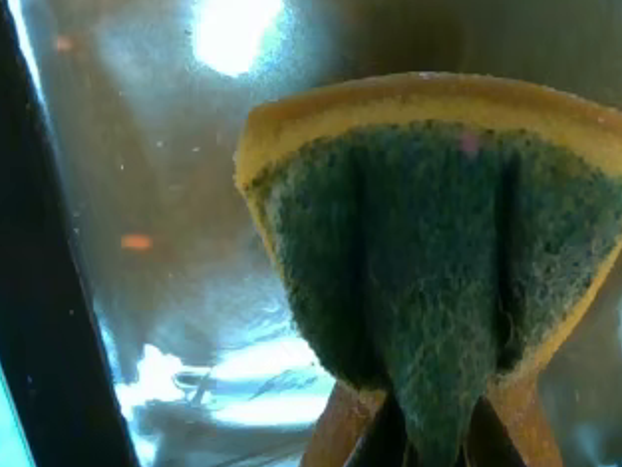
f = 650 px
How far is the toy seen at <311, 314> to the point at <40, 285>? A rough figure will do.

No toy in view, so I can't say.

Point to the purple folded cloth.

I'd need a view that shows the purple folded cloth, and this one doesn't.

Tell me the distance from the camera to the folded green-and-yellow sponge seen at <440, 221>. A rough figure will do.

85mm

